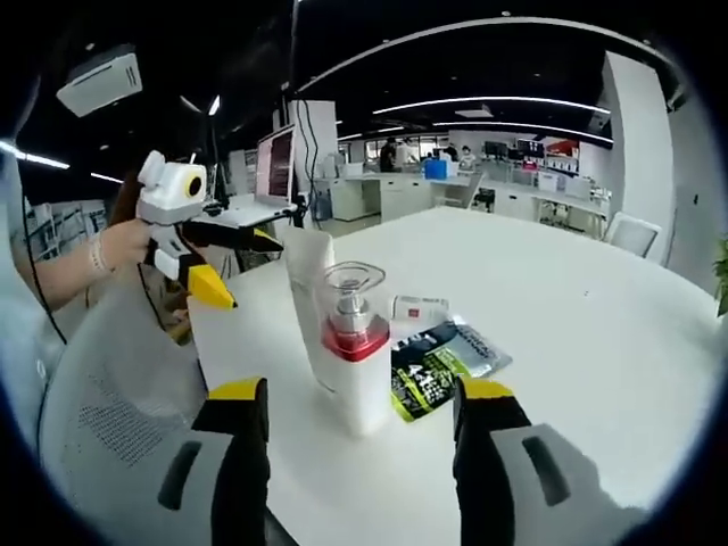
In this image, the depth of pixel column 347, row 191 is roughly 3.71 m.
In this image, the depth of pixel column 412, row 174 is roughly 3.30 m.
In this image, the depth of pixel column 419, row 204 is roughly 2.71 m.
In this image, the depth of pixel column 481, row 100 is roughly 3.59 m.
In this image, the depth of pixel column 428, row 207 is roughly 2.64 m.
